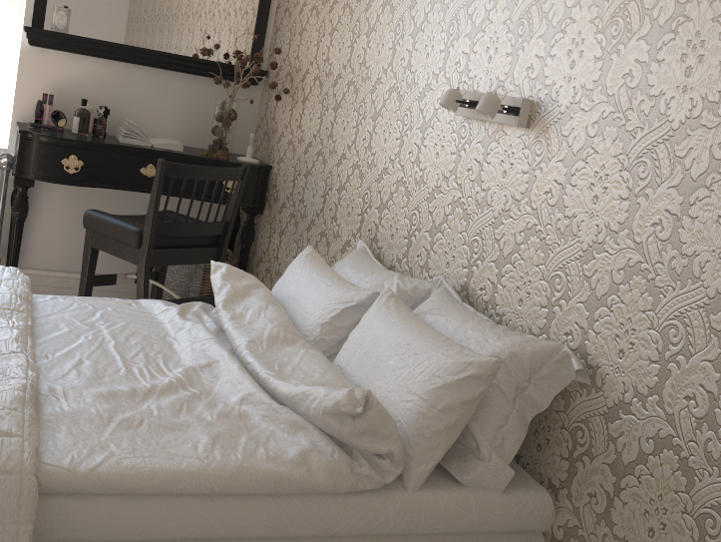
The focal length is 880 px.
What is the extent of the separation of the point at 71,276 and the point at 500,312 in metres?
2.52

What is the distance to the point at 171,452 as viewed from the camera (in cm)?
167

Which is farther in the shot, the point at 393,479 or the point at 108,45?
the point at 108,45

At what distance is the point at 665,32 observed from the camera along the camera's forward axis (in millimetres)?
1787

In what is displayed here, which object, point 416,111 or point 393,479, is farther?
point 416,111

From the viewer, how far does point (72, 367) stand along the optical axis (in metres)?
1.99

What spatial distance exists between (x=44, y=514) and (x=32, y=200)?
107 inches

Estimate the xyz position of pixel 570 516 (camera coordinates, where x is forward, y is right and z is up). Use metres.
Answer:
(1.93, 0.45, -0.52)

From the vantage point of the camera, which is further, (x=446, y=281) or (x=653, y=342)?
(x=446, y=281)

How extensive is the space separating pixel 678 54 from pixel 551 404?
2.63ft

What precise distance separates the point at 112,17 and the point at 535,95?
7.89 ft

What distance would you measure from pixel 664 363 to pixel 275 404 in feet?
2.58

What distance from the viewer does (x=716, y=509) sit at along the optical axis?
1.59m

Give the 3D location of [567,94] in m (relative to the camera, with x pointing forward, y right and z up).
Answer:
(2.06, 0.48, 0.41)

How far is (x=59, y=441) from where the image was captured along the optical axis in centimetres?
162

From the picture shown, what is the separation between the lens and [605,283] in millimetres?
1891

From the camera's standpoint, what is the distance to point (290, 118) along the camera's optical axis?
3819 mm

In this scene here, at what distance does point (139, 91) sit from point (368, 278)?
1972 millimetres

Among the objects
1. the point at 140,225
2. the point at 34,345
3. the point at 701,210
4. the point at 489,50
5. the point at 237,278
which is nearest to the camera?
the point at 701,210

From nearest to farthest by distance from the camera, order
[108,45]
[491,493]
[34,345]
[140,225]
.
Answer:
[491,493]
[34,345]
[140,225]
[108,45]

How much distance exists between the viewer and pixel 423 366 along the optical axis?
1922 mm

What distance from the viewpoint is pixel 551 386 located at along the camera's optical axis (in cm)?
196

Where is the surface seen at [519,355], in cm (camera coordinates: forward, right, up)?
(196, 35, -18)
